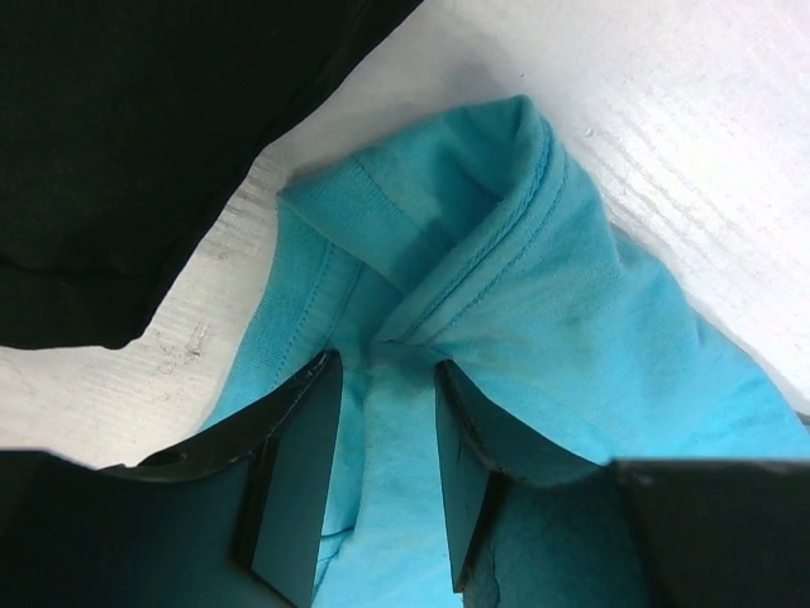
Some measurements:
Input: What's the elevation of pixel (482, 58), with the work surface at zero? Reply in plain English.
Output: Measured up from the work surface, pixel (482, 58) is at 0.000 metres.
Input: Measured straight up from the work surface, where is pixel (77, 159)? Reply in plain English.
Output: Relative to the work surface, the height of pixel (77, 159) is 0.046 metres.
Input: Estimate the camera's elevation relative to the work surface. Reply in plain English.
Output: The lens's height over the work surface is 0.121 metres.
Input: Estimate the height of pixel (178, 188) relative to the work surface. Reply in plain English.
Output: Measured up from the work surface, pixel (178, 188) is at 0.043 metres.
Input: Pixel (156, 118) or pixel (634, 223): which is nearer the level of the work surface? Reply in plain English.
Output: Of pixel (156, 118) and pixel (634, 223), pixel (634, 223) is lower.
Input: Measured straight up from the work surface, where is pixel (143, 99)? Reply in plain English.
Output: Measured up from the work surface, pixel (143, 99) is at 0.044 metres.
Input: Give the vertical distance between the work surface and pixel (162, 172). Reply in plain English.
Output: Pixel (162, 172) is 0.044 metres above the work surface.
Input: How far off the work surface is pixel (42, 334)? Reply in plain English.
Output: Measured up from the work surface, pixel (42, 334) is at 0.049 metres.
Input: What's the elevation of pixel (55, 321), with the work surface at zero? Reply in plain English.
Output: Relative to the work surface, the height of pixel (55, 321) is 0.049 metres.
